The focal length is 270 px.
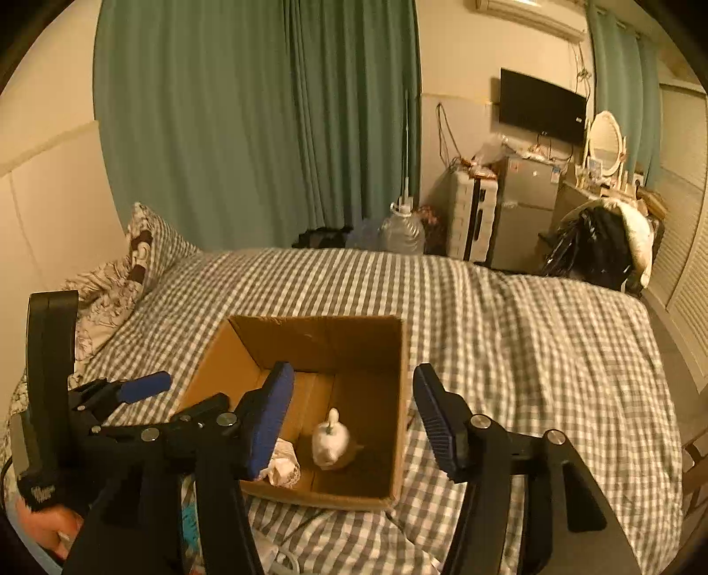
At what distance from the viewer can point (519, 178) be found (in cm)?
133.0

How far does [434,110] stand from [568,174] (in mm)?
1100

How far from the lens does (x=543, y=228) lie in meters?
1.449

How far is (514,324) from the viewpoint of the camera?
385 mm

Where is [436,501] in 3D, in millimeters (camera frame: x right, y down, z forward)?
(87, 214, 215)

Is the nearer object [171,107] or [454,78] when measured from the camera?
[171,107]

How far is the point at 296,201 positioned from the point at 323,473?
6.633 ft

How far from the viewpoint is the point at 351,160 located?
1922 millimetres

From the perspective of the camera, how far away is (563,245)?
92.7cm

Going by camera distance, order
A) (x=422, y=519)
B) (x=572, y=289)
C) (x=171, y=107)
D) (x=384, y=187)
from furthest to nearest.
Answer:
(x=384, y=187) → (x=171, y=107) → (x=572, y=289) → (x=422, y=519)

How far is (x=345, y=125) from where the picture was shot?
1.773 m

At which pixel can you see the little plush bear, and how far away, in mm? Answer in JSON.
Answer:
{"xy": [330, 438], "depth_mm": 229}

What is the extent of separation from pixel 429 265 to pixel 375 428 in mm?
341

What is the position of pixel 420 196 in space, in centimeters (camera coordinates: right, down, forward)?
(51.6, -77.1, 197.3)

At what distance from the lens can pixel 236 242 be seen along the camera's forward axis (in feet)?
4.402

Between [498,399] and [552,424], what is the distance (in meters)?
0.088

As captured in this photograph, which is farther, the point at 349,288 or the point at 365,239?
the point at 365,239

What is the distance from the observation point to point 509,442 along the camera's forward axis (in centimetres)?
6.7
